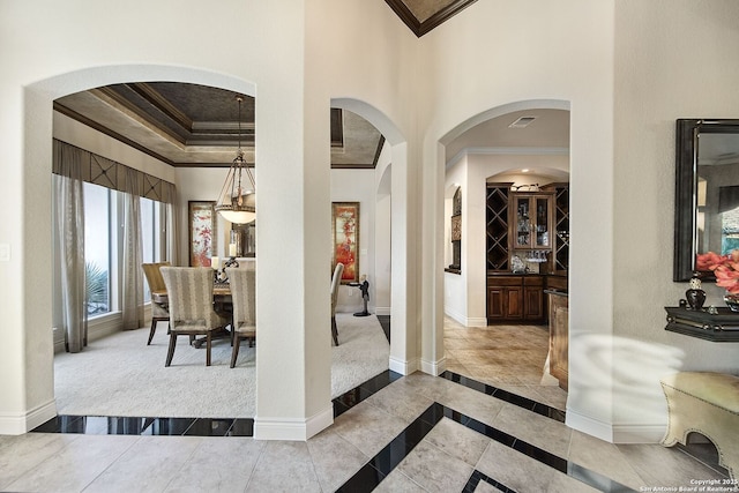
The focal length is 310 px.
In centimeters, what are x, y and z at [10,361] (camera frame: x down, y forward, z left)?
(79, 214, 244)

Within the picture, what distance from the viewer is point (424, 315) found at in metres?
3.18

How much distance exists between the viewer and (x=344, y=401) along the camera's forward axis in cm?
257

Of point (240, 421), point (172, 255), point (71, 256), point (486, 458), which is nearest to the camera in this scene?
point (486, 458)

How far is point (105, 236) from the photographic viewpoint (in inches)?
191

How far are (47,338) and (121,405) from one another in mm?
727

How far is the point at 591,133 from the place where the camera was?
6.95ft

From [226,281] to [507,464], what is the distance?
3.66 meters

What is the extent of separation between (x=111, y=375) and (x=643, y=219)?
466cm

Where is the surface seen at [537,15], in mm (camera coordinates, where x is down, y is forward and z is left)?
(-1758, 2389, -1279)

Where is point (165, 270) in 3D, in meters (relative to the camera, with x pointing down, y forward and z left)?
(0.25, 3.17, 2.06)

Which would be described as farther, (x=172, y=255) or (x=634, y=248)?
(x=172, y=255)

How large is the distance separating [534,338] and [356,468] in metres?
3.55

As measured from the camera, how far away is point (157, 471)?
175 centimetres

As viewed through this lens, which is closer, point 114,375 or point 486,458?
point 486,458

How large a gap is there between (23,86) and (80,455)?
2.45 m

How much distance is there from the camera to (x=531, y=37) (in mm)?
2410

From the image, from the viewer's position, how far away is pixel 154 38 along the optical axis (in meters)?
2.09

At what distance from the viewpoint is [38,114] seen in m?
2.23

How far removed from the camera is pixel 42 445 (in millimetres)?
1984

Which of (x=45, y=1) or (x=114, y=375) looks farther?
(x=114, y=375)

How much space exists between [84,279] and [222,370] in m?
2.50

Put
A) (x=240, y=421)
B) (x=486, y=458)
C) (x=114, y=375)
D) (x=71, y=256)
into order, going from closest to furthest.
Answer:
(x=486, y=458) < (x=240, y=421) < (x=114, y=375) < (x=71, y=256)
